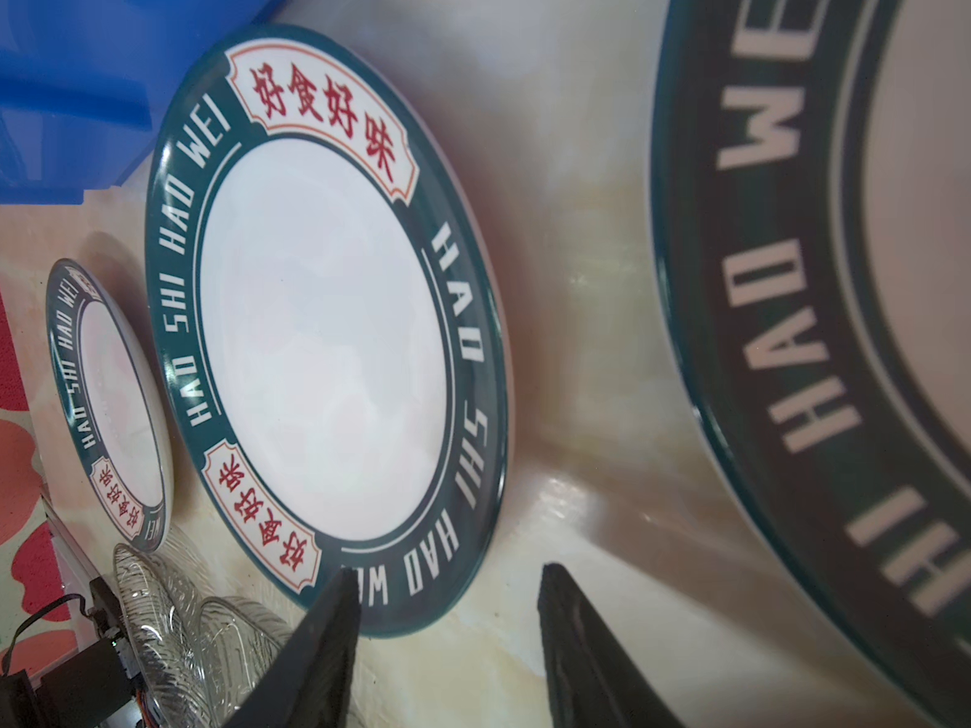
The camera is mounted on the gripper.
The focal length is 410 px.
Turning the camera which way, right or left, would succeed in moving the blue bin at (12,98) toward the centre of the frame? -> left
Which side edge of the image is the lettered plate at (332,344) close to, left or right? -> left
Does the rimmed plate at (111,401) come after or before the image centre in a right-to-left scan? -> after
